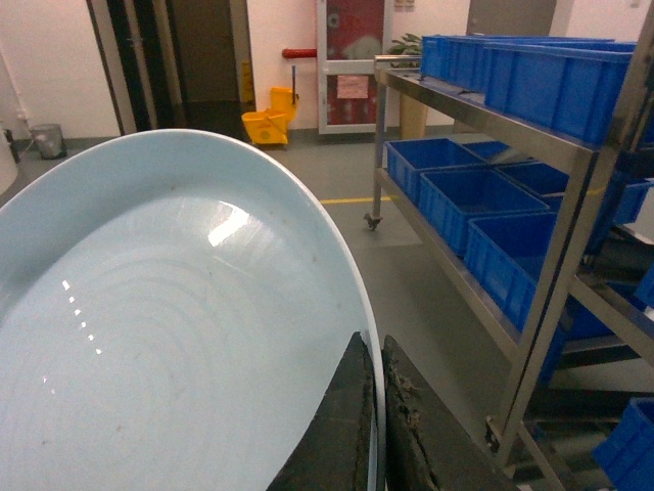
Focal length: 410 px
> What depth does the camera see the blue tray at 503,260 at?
approx. 113.3 cm
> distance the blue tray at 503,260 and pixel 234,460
approx. 113.9 cm
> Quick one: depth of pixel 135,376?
approx. 12.8 cm
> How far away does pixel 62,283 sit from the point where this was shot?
approx. 14.9 cm
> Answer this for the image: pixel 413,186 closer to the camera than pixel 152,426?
no
